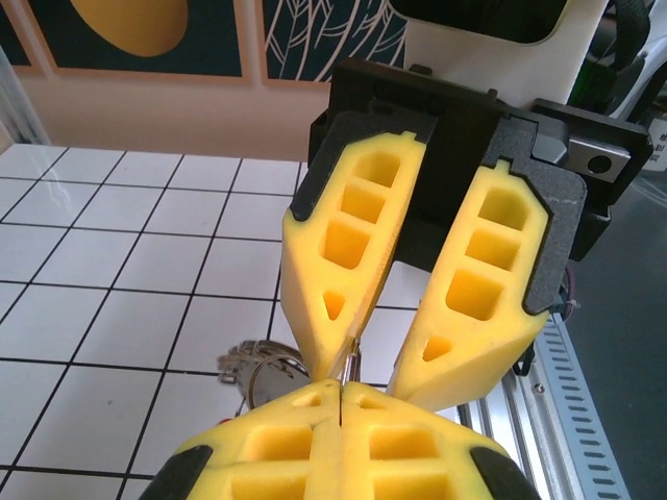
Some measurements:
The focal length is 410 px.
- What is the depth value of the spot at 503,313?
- 8.8 cm
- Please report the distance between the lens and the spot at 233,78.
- 67.1 cm
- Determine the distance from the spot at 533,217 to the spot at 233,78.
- 66.9 cm
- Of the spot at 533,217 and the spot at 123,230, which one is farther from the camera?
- the spot at 123,230
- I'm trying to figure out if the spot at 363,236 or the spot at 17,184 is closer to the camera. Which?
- the spot at 363,236
